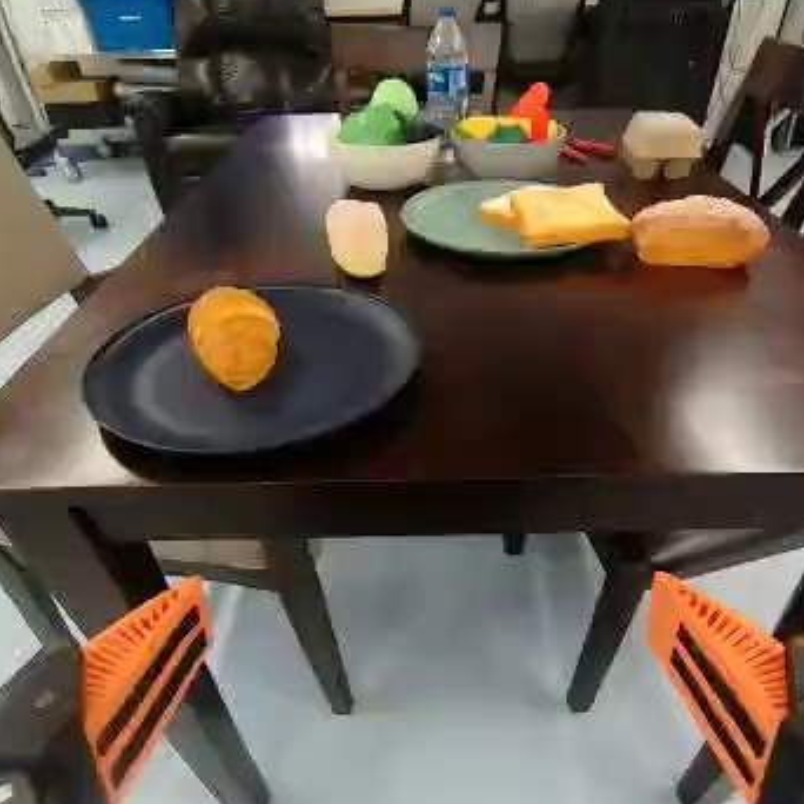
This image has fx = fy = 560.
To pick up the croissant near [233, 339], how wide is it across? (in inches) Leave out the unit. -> 2.6
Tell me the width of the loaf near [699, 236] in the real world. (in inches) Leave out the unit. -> 2.7
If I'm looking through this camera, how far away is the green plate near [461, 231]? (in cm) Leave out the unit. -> 65.5
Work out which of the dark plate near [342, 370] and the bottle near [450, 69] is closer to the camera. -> dark plate
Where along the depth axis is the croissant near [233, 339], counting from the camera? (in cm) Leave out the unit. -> 40.6
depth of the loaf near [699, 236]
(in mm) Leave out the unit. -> 565
